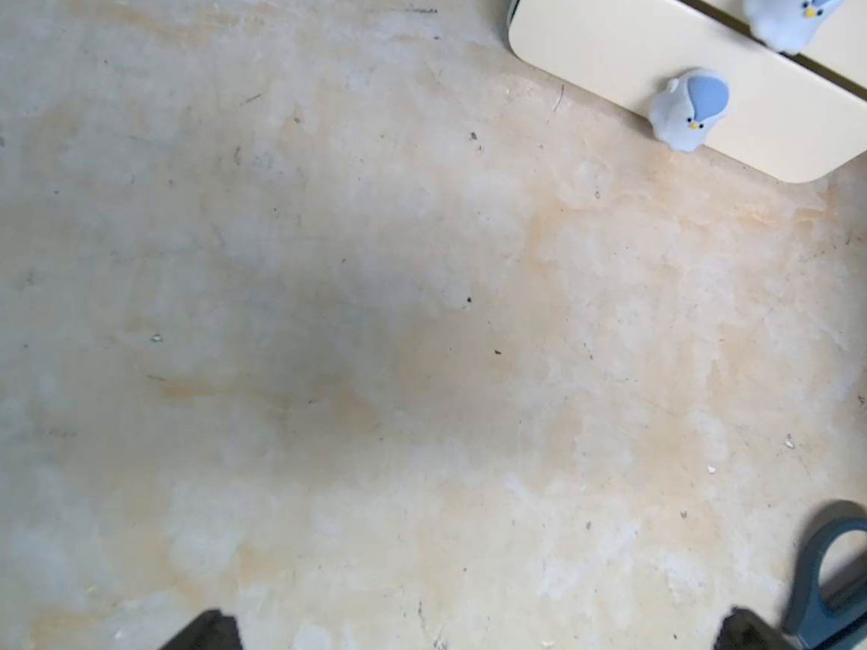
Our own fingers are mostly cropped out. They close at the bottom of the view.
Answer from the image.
How far laterally do the gripper fingers have to travel to be aligned with the blue scissors handle at (826, 629)? Roughly is fine. Tell me briefly.
Probably 6 inches right.

How far is the blue scissors handle at (826, 629) in front of your fingers, counting only the gripper's forward direction? Roughly is fine. Tell me briefly.
About 3 inches, forward only.

